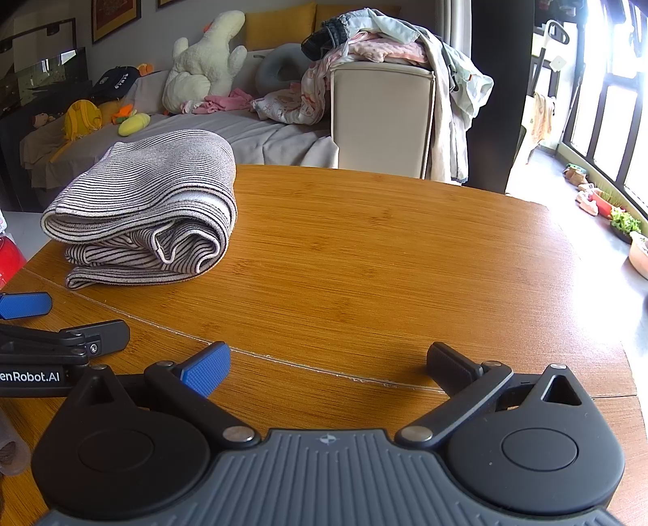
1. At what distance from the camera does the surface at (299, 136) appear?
726 millimetres.
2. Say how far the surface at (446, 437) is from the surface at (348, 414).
80 millimetres.
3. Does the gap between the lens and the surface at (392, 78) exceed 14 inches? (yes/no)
Yes.
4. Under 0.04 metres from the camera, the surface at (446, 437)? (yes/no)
No.
